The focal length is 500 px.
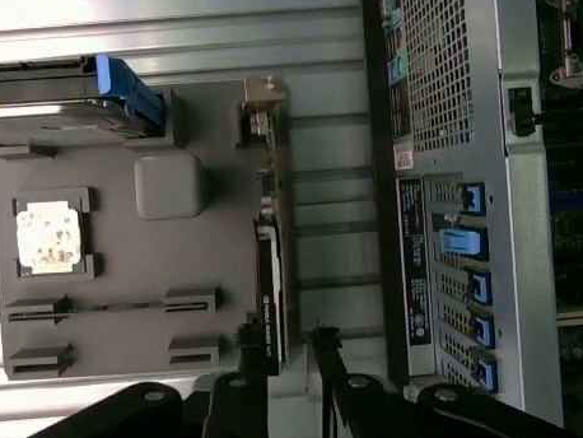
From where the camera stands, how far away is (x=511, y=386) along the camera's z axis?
22.4cm

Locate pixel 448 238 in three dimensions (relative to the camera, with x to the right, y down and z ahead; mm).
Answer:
(78, 10, 255)

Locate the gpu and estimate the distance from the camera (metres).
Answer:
(270, 266), 0.294 metres

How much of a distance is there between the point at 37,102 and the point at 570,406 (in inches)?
13.75

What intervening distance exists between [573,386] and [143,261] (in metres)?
0.301

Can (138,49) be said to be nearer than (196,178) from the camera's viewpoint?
No

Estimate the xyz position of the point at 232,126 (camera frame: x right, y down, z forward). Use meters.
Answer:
(-0.043, -0.067, 0.362)

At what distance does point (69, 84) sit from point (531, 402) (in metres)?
0.236

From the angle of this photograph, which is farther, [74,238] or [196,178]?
[74,238]

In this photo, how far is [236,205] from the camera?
1.204 feet

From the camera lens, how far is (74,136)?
0.290 meters

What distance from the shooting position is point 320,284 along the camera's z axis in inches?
15.00

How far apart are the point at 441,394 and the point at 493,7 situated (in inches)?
6.53

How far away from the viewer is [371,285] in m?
0.382

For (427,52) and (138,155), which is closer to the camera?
(427,52)

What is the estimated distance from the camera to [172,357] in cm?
35.2

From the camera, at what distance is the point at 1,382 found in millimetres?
369

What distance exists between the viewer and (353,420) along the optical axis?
0.095m
